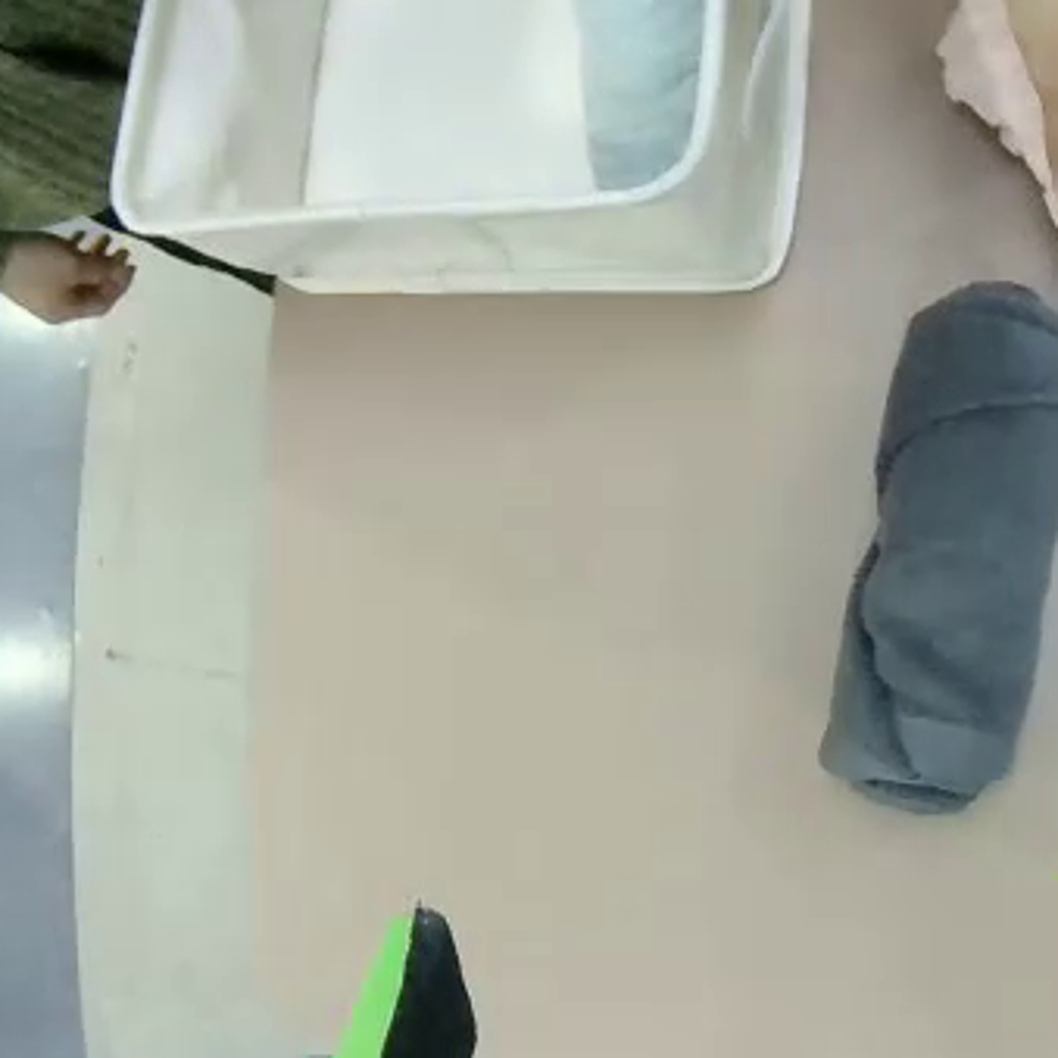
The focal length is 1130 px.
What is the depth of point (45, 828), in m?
1.834
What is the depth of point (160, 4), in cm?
45.6
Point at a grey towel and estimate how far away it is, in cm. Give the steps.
Location: (987, 407)
Edge pixels: (908, 806), (1010, 285)
Size in pixels = √((1010 − 908)² + (806 − 285)²) = 531 px
Physical size ≈ 20.8 cm
Distance from the camera = focal length × physical size ÷ size in pixels = 1130 × 20.8 ÷ 531 = 44.3 cm
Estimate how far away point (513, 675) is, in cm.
55.6
